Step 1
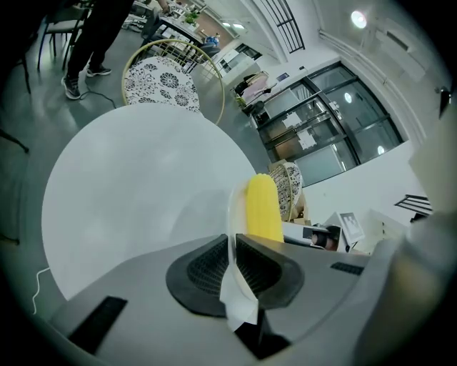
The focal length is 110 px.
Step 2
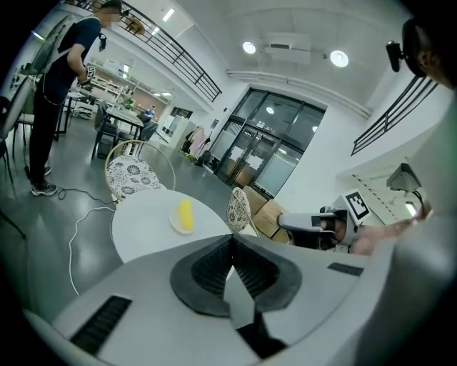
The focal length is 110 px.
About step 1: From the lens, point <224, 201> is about 0.2 metres away.
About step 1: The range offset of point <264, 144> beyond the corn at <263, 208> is 3.5 metres.
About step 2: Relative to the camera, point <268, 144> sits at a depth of 3.8 metres.
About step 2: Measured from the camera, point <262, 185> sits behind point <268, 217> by 1.4 metres.
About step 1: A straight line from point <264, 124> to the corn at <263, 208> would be 4.2 metres long.
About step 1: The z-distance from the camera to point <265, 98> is 3.3 metres.
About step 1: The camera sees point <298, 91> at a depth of 2.8 metres.
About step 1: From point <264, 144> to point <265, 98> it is 1.8 metres.
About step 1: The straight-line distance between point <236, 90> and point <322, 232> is 4.8 metres.
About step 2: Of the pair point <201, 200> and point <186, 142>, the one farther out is point <186, 142>.
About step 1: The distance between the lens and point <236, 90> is 3.4 metres.
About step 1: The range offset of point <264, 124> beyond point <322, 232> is 3.5 metres.
